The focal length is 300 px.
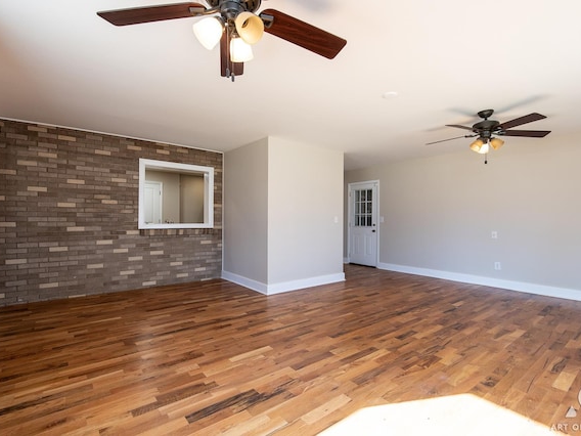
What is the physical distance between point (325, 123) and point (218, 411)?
3.29 m

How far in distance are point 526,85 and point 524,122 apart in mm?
460

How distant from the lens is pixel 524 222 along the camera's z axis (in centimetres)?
473

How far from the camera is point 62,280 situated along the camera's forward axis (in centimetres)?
435

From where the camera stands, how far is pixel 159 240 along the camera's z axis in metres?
5.09

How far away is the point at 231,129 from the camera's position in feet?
13.9

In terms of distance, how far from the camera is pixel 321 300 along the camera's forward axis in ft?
13.8

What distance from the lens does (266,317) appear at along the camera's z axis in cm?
350

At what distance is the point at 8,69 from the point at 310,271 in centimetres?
426

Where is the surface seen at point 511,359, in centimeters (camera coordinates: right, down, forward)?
(181, 116, 243)

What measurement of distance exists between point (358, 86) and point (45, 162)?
4.26m

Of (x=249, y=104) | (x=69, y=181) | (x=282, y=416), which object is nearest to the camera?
(x=282, y=416)

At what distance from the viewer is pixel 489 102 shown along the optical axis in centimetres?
315

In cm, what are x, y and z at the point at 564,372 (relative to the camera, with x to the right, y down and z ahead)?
(207, 116, 223)

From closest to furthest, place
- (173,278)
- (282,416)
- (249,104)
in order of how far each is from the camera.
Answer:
1. (282,416)
2. (249,104)
3. (173,278)

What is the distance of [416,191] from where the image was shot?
616cm

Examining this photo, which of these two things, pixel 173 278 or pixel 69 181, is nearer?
pixel 69 181

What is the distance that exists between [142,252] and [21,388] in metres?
3.01

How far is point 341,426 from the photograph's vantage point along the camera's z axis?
1666 millimetres

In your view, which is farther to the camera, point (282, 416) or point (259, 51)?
point (259, 51)

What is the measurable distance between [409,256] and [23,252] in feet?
21.1

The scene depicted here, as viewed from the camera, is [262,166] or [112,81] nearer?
[112,81]

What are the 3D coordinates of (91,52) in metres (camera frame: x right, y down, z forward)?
(-1.49, -1.24, 2.30)
